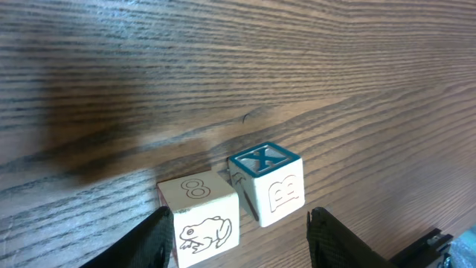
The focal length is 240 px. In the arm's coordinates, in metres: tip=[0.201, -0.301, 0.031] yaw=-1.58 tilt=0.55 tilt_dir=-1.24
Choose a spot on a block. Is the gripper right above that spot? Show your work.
Block: pixel (266, 174)
Going straight down, the gripper lands at: (222, 205)
Error right in the picture ≈ 0.024 m
Error up in the picture ≈ 0.009 m
Picture right, in the arm's axes = (cos(yaw), sin(yaw)) = (cos(-1.58), sin(-1.58)) = (-0.009, -1.000)
Picture up, in the arm's axes = (-sin(yaw), cos(yaw)) = (1.000, -0.009)
Move = error right * picture right + error up * picture up = 0.024 * (-0.009, -1.000) + 0.009 * (1.000, -0.009) = (0.009, -0.024) m
Target = tip + move = (0.201, -0.301) + (0.009, -0.024) = (0.210, -0.325) m
Length of the move = sqrt(0.009^2 + (-0.024)^2) = 0.026 m
Lined up (within 0.02 m)? 0.026 >= 0.02, so no
